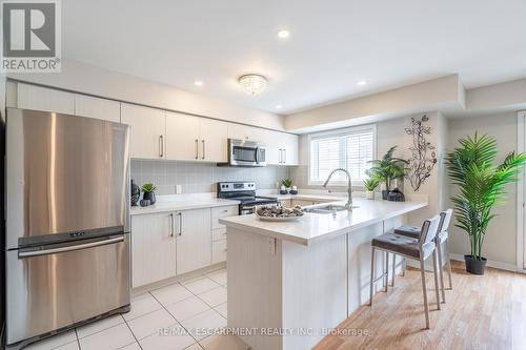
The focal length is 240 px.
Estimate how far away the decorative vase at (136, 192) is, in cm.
284.2
